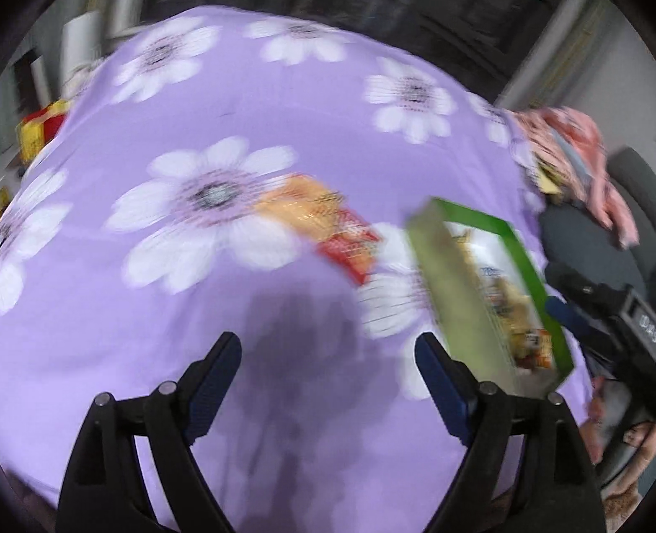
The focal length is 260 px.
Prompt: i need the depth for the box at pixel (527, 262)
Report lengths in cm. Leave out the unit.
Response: 31.9

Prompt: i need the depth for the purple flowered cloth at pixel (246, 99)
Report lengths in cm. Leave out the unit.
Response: 39.2

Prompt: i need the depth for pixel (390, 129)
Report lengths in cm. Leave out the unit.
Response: 48.7

